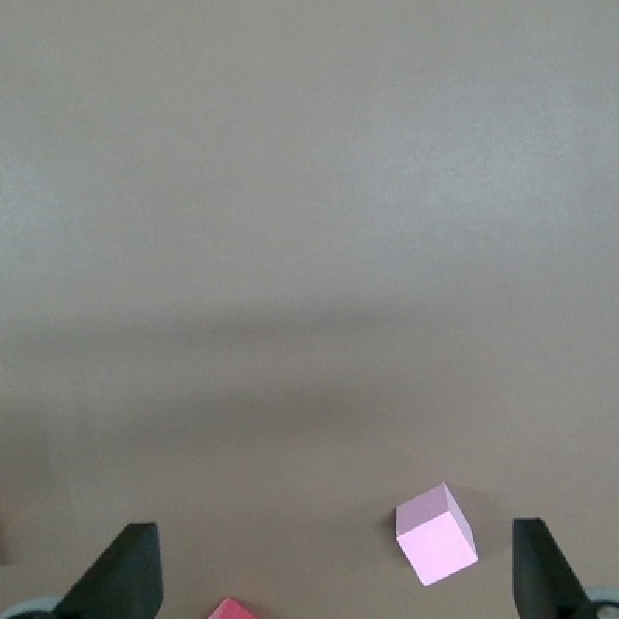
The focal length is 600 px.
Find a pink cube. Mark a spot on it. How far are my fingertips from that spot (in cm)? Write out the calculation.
Where the fingertips would meet: at (338, 528), depth ≈ 16.4 cm
Pink cube: at (433, 536), depth ≈ 57.8 cm
Forward = object depth - fingertip depth = 57.8 - 16.4 = 41.4 cm
Right of the fingertips ≈ 6.5 cm
Down from the fingertips ≈ 15.9 cm
Straight-line distance = √(forward² + right² + down²) = √(41.4² + 6.5² + 15.9²) = 44.8 cm
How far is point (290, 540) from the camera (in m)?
0.647
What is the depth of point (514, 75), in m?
0.577
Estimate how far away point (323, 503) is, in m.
0.640
